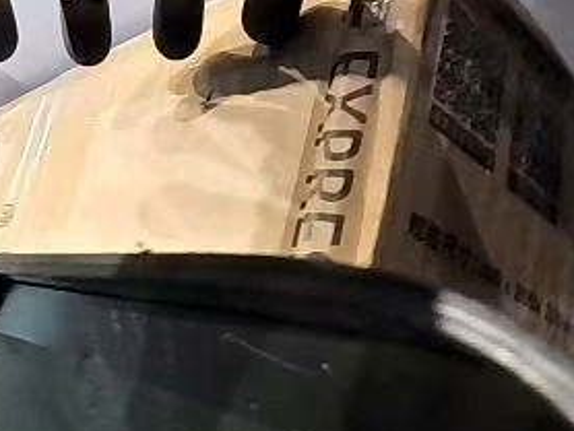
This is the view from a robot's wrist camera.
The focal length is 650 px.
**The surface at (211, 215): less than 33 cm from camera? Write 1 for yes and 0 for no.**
1

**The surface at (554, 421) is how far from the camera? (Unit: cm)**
13.5 cm.

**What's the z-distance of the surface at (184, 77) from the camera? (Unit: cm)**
19.8 cm.

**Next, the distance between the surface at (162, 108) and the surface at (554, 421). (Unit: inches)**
5.1 in.

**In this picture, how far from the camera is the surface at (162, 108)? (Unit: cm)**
20.1 cm.

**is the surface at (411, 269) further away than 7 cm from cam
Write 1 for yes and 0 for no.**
1

